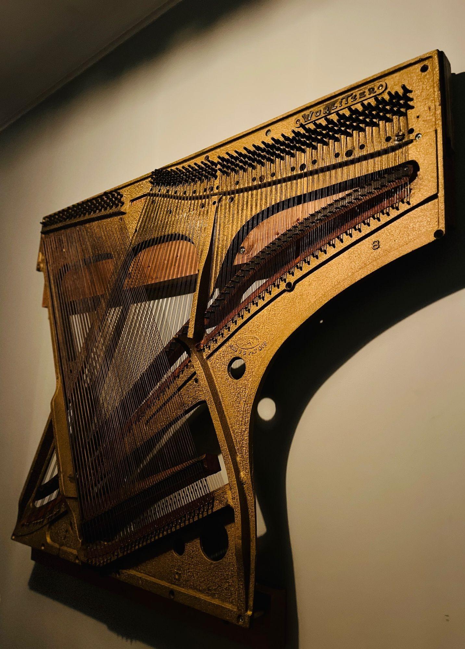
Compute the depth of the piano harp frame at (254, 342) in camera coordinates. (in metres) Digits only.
1.676
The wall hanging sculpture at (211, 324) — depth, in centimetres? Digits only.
176.9
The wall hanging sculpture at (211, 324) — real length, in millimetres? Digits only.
1546
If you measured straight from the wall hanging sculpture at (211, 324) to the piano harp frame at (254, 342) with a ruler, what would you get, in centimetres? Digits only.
14.6
